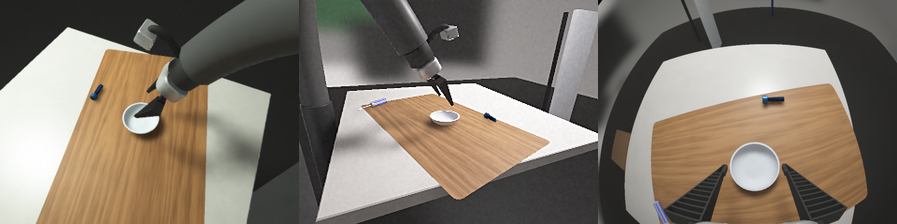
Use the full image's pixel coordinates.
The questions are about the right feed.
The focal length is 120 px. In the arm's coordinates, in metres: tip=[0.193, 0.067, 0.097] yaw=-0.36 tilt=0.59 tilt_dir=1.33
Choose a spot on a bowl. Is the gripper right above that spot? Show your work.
Bowl: at (754, 166)
Spot straight below the gripper: (757, 166)
Error right in the image ≈ -0.006 m
Error up in the image ≈ 0.001 m
Image right, in the arm's axes = (cos(yaw), sin(yaw)) = (cos(-0.36), sin(-0.36)) = (0.936, -0.352)
Image up, in the arm's axes = (-sin(yaw), cos(yaw)) = (0.352, 0.936)
Move = error right × image right + error up × image up = -0.006 × (0.936, -0.352) + 0.001 × (0.352, 0.936) = (-0.005, 0.003) m
Goal = tip + move = (0.193, 0.067) + (-0.005, 0.003) = (0.188, 0.070) m
Distance to move = √((-0.005)² + 0.003²) = 0.006 m
Lined up (within 0.02 m)? 0.006 < 0.02, so yes
